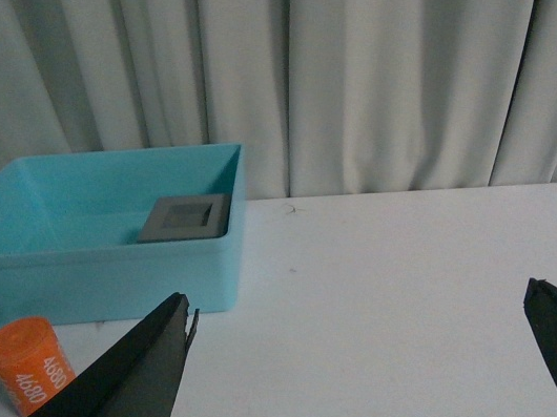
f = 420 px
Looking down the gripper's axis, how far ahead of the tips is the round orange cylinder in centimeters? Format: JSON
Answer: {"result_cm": 14.1}
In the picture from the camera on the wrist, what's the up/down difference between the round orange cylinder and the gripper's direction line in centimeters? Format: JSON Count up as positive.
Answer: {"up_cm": -19.2}
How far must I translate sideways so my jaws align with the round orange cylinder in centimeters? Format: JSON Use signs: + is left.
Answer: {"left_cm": 22.6}
